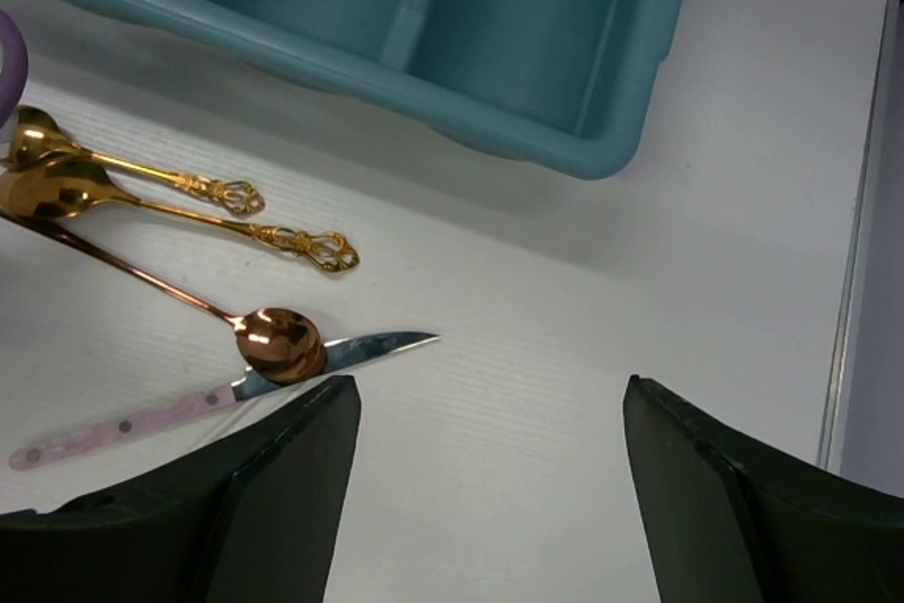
lateral correction for the copper spoon near 278,341 ... Left by 11.8 cm.
forward reach from fingertips to the shiny blade near 352,352 ... 13.4 cm.
the copper spoon near 278,341 ahead of fingertips along the approach axis ... 12.8 cm.
gap fingertips the gold utensil near 41,140 ... 33.4 cm.
sideways move to the shiny blade near 352,352 ... Left by 8.0 cm.
